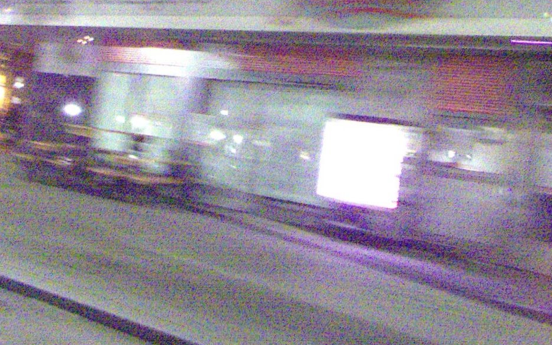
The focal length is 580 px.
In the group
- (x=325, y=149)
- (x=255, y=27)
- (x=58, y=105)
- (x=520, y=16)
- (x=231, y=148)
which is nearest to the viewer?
(x=520, y=16)

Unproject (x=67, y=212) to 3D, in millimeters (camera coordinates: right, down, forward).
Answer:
(-2909, 541, 7974)

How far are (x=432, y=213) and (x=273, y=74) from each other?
3754 mm

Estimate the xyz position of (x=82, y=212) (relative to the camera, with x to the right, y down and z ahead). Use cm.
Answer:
(-276, 55, 817)

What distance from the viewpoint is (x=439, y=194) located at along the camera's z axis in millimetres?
9704

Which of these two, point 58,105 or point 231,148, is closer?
point 231,148

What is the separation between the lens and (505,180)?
923cm

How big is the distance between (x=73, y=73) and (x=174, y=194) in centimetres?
398

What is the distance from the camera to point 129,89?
1268 cm

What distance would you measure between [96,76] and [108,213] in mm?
5411

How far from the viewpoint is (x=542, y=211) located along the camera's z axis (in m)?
8.96

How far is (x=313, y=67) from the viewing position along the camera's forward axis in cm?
1069

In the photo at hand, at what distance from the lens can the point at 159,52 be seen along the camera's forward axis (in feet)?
40.1

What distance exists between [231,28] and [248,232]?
3.70 meters

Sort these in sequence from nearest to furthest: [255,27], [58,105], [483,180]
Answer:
[483,180] < [255,27] < [58,105]

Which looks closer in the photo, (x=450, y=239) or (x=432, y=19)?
(x=432, y=19)

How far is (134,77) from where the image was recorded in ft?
41.5

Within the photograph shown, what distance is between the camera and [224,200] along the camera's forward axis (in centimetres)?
1138

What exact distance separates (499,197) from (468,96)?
158cm

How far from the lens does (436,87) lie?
9.68 metres

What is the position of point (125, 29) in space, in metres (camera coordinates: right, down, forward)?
(-3.07, -2.79, 11.48)

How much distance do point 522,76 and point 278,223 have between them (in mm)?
4460

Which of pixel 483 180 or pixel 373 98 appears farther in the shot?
pixel 373 98
